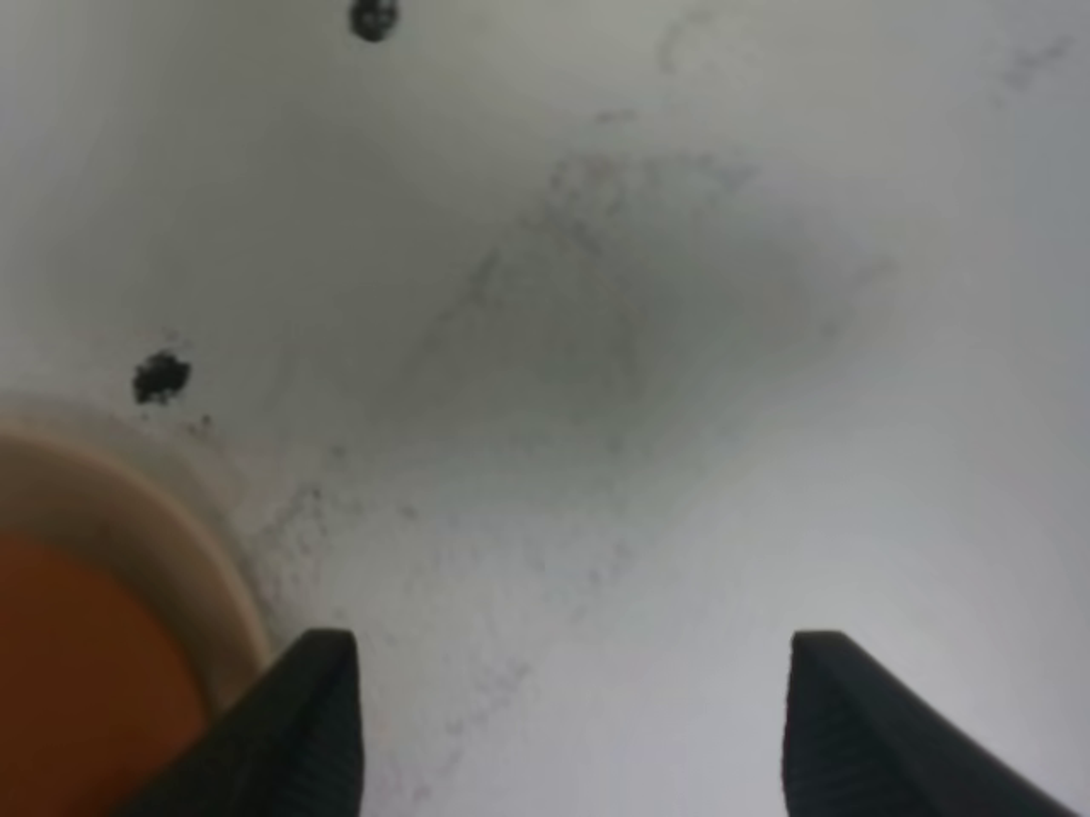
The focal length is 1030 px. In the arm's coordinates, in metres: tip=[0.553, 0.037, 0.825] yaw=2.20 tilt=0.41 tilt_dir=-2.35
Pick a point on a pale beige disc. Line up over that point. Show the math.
Pale beige disc: pixel (213, 552)
Going straight down, the gripper lands at: (598, 562)
Offset right in the image ≈ -0.079 m
Offset up in the image ≈ 0.002 m
Image right, in the arm's axes = (cos(yaw), sin(yaw)) = (cos(2.20), sin(2.20)) = (-0.589, 0.808)
Image up, in the arm's axes = (-sin(yaw), cos(yaw)) = (-0.808, -0.589)
Move = offset right * image right + offset up * image up = -0.079 * (-0.589, 0.808) + 0.002 * (-0.808, -0.589) = (0.045, -0.065) m
Goal = tip + move = (0.553, 0.037) + (0.045, -0.065) = (0.598, -0.028) m
Distance to move = sqrt(0.045^2 + (-0.065)^2) = 0.079 m
Lined up to begin with (within 0.02 m)? 0.079 >= 0.02, so no
